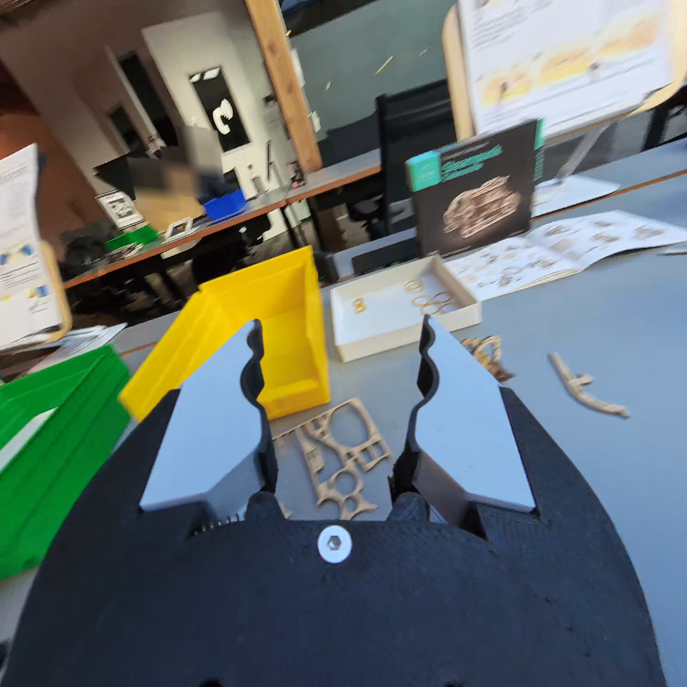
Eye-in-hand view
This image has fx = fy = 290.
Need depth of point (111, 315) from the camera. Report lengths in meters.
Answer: about 2.872 meters
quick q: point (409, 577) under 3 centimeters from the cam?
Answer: no
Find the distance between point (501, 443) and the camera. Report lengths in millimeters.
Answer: about 72 millimeters
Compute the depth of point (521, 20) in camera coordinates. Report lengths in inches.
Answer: about 17.2 inches
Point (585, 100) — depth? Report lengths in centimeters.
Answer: about 45.8 centimeters
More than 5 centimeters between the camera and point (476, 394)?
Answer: yes
